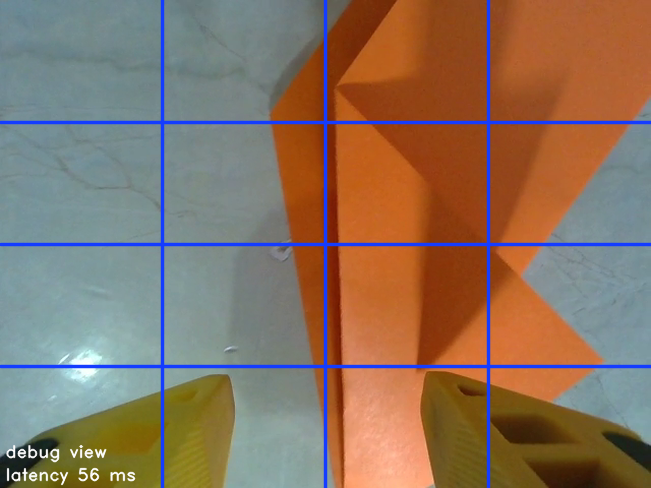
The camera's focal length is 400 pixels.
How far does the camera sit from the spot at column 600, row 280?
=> 137 mm
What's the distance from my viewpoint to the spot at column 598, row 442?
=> 61 mm
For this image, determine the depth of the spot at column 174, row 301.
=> 121 mm
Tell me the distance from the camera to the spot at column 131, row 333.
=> 120 mm
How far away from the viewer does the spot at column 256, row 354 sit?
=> 125 mm
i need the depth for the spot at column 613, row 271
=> 137 mm
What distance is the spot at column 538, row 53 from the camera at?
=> 124 mm
